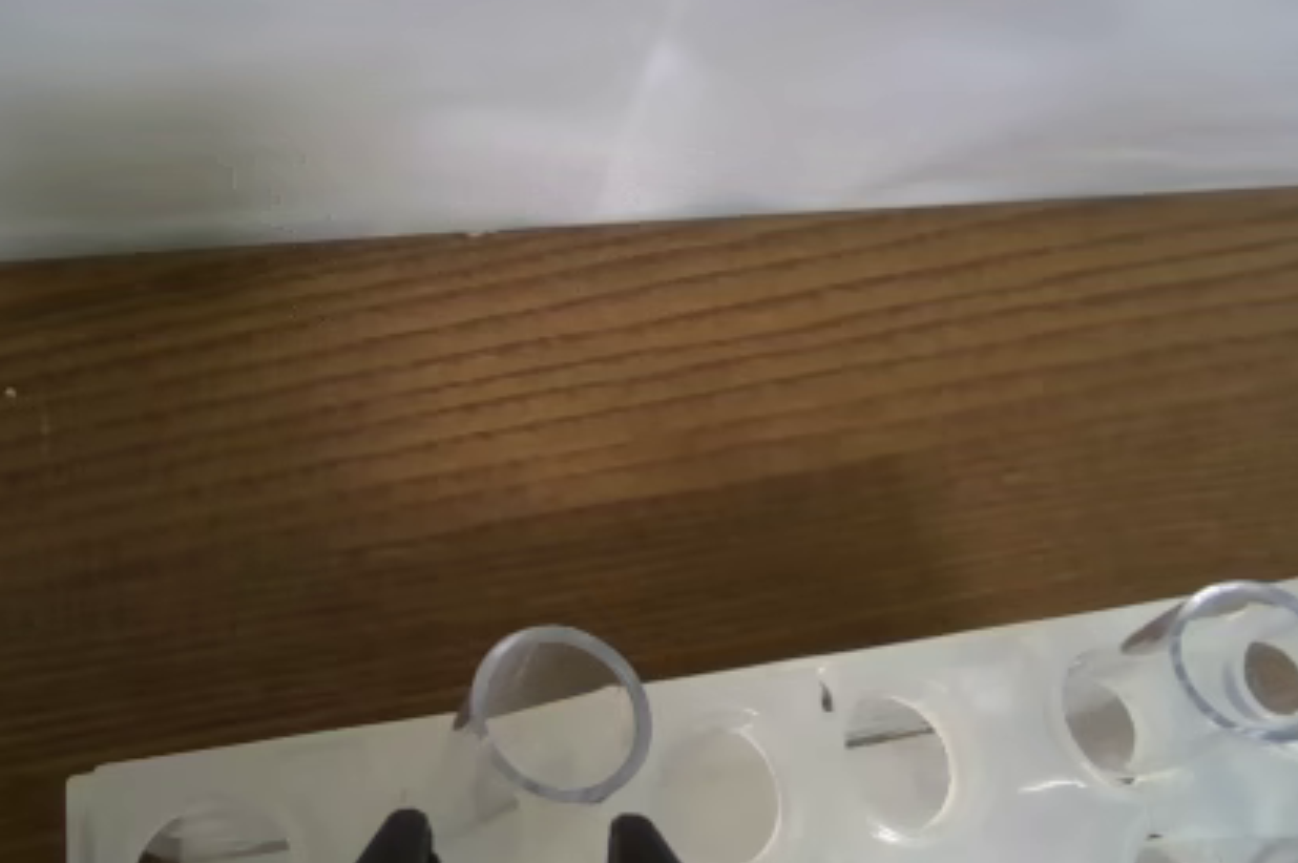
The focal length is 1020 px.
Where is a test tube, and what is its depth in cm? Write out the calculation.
Position in the image: (1227, 669)
Endpoints: (1187, 600), (1216, 735)
Size in pixels = sqrt((1216 - 1187)**2 + (735 - 600)**2) = 138 px
Real size ~ 1.9 cm
Distance from the camera = focal length * real size / size in pixels = 1020 * 1.9 / 138 = 14.0 cm
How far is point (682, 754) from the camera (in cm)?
12.9
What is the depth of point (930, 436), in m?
0.261
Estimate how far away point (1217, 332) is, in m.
0.291
